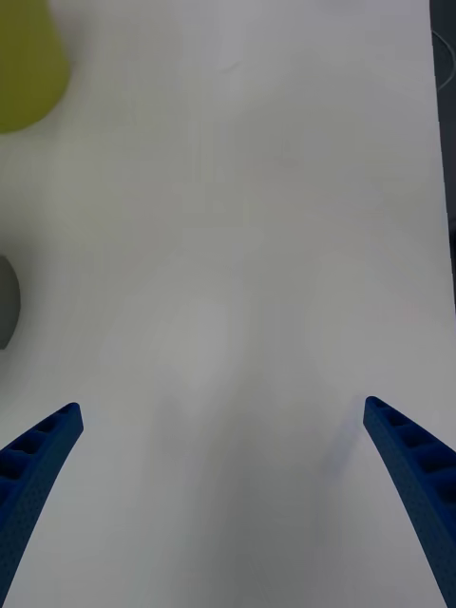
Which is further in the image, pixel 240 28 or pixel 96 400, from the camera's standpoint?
pixel 240 28

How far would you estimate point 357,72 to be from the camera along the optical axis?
1.409ft

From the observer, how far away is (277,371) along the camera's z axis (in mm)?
349

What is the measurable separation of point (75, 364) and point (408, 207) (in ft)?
1.22

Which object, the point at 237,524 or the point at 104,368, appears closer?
the point at 237,524

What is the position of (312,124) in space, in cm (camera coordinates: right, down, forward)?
(9.5, -20.1, 41.2)

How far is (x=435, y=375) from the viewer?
13.80 inches

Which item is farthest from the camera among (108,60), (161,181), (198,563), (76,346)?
(108,60)

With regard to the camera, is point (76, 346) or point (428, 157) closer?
point (76, 346)

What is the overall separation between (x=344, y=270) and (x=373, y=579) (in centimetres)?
27.3

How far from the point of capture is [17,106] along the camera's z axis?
1.256ft

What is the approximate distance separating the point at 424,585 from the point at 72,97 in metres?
0.59

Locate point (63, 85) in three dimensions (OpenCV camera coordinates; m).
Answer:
(-0.183, -0.248, 0.415)

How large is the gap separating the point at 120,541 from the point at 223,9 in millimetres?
584

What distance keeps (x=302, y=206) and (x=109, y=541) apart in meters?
0.36

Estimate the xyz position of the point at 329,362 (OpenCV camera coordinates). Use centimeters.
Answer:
(9.7, 5.3, 35.2)

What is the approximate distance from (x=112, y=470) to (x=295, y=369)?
7.41 inches

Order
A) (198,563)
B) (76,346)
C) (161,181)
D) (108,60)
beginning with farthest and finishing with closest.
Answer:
(108,60), (161,181), (76,346), (198,563)

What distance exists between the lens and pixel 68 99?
42.0cm

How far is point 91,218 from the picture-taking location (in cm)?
38.5

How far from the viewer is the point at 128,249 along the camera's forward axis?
37.6cm

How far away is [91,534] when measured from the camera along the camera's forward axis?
12.45 inches

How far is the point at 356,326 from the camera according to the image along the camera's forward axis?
36.0 centimetres
